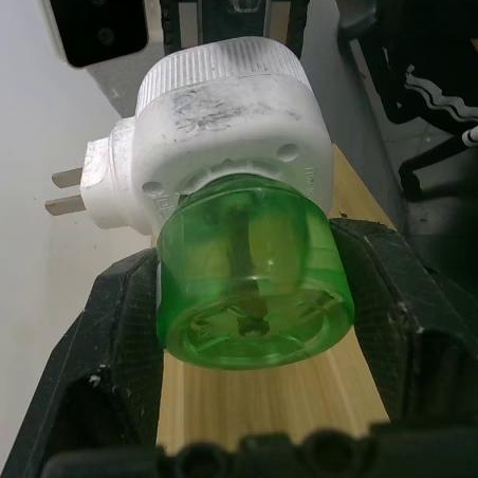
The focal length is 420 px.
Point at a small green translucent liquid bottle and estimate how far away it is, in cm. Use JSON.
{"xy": [255, 292], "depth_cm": 7.6}
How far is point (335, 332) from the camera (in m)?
0.09
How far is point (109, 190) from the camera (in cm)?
12.0
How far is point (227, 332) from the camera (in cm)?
8.8
